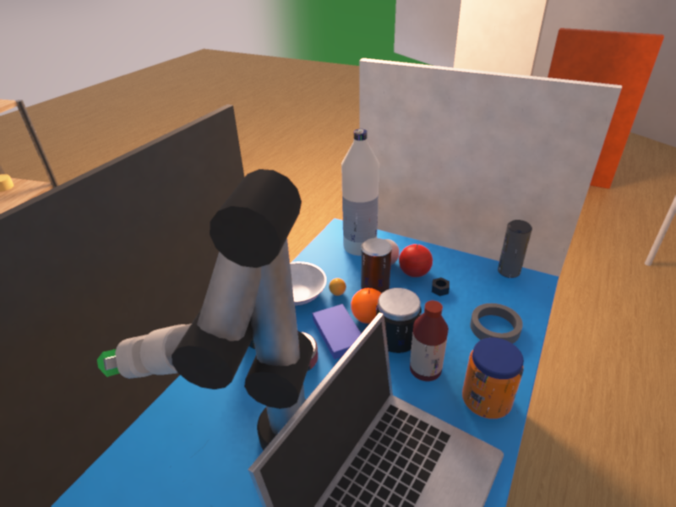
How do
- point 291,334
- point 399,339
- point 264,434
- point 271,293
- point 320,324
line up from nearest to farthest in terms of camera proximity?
point 271,293, point 291,334, point 264,434, point 399,339, point 320,324

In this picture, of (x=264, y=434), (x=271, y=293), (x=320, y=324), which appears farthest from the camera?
(x=320, y=324)

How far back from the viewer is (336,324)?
955 mm

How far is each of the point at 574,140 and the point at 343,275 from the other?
24.80 inches

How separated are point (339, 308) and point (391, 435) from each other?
1.014 feet

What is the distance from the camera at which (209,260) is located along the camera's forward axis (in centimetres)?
138.0

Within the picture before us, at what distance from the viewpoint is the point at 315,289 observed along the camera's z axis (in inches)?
42.00

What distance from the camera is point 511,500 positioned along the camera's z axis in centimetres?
142.5

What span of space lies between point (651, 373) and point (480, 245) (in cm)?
102.1

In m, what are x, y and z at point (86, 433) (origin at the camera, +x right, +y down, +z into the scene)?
(-0.612, 0.437, 1.133)

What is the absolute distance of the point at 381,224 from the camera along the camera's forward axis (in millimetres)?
1500

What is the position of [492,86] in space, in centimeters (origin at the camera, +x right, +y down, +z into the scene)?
(37.0, -40.1, 111.7)

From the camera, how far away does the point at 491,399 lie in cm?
75.9

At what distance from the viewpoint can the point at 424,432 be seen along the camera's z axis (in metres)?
0.765

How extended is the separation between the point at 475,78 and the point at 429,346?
68.8 cm

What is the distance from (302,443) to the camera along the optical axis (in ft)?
1.978

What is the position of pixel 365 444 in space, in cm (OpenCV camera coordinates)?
(4.4, 30.8, 74.8)

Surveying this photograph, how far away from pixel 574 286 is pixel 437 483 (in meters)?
1.822

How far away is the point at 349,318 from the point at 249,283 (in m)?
0.462

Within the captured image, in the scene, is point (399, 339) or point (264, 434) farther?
point (399, 339)

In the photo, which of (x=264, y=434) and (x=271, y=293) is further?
(x=264, y=434)

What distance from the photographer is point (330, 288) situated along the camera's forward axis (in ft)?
3.420

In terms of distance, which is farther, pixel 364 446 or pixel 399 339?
pixel 399 339
